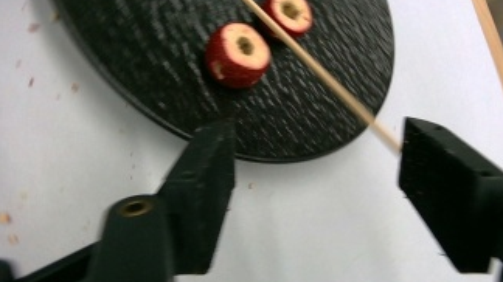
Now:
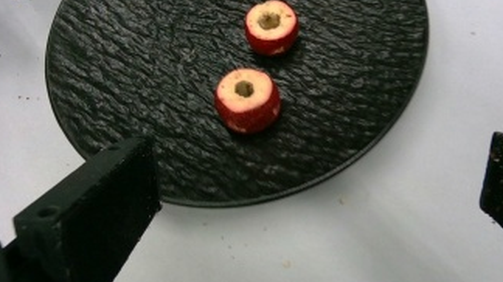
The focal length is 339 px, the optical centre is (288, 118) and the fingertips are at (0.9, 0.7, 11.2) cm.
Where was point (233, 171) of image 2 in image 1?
[190, 104]
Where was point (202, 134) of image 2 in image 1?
[178, 54]
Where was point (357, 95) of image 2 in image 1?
[314, 115]
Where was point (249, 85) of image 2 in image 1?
[248, 46]
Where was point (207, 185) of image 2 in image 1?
[161, 99]
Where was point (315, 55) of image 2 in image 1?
[301, 63]
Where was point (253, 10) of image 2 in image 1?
out of view
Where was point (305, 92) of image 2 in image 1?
[277, 84]
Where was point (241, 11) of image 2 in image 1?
out of view
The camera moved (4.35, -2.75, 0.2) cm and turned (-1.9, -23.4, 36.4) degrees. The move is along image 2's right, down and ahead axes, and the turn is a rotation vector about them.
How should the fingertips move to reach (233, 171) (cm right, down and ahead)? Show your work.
In image 1: (190, 104)
Lens distortion: small
Corrected for the turn = (190, 104) rotated by (1.9, 23.4, -36.4) degrees = (329, 111)
Shift in x = 329 - 233 = 96 px
Pixels from centre = 329 - 288 = 41 px
Depth = (focal length · move right - pixels from centre · move ahead) / shift = (339 · 4.35 - 41 · 0.2) / 96 = (1474.65 - 8.2) / 96 = 1466.45 / 96 = 15.3 cm
Right of the camera = (x - centre x) · depth / focal length = (233 - 288) · 15.3 / 339 = -2.5 cm
Down from the camera = (y - centre y) · depth / focal length = (171 - 118) · 15.3 / 339 = 2.4 cm
Offset = (right, down, depth) - fingertips = (-2.5, 2.4, 15.3) - (0.9, 0.7, 11.2) = (-3.4, 1.7, 4.1) cm
Between the fingers? no
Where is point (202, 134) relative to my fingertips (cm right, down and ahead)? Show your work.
In image 1: (178, 54)
Lens distortion: small
Corrected for the turn = (178, 54) rotated by (1.9, 23.4, -36.4) degrees = (293, 79)
Shift in x = 293 - 202 = 91 px
Pixels from centre = 293 - 288 = 5 px
Depth = (focal length · move right - pixels from centre · move ahead) / shift = (339 · 4.35 - 5 · 0.2) / 91 = (1474.65 - 1) / 91 = 1473.65 / 91 = 16.2 cm
Right of the camera = (x - centre x) · depth / focal length = (202 - 288) · 16.2 / 339 = -4.1 cm
Down from the camera = (y - centre y) · depth / focal length = (134 - 118) · 16.2 / 339 = 0.8 cm
Offset = (right, down, depth) - fingertips = (-4.1, 0.8, 16.2) - (0.9, 0.7, 11.2) = (-5.0, 0.1, 5.0) cm
Between the fingers? no
